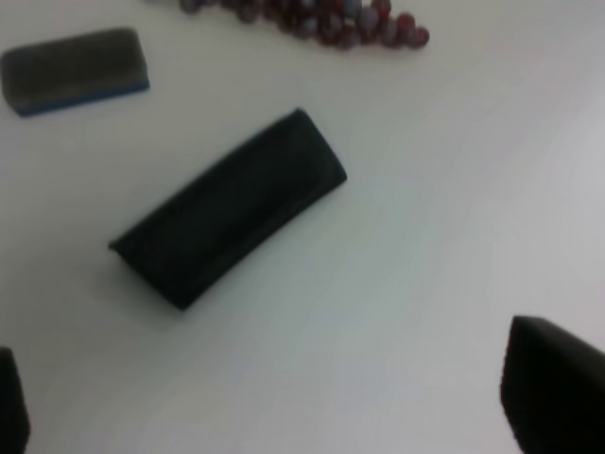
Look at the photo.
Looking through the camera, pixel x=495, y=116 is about 19 in away.
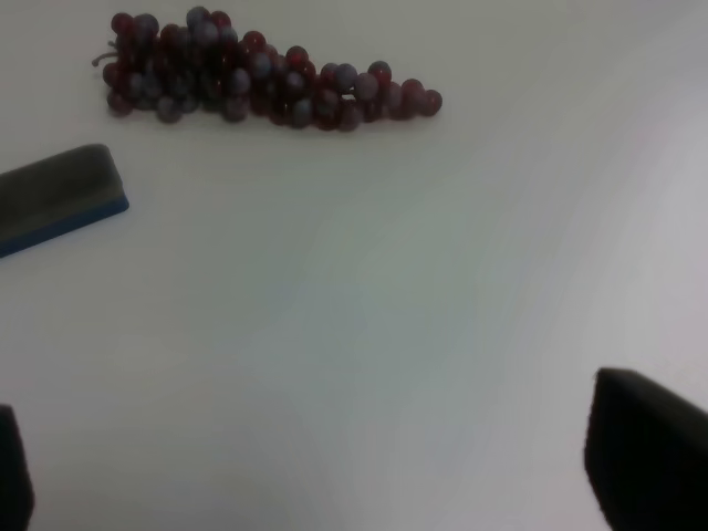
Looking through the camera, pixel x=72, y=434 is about 15 in away.
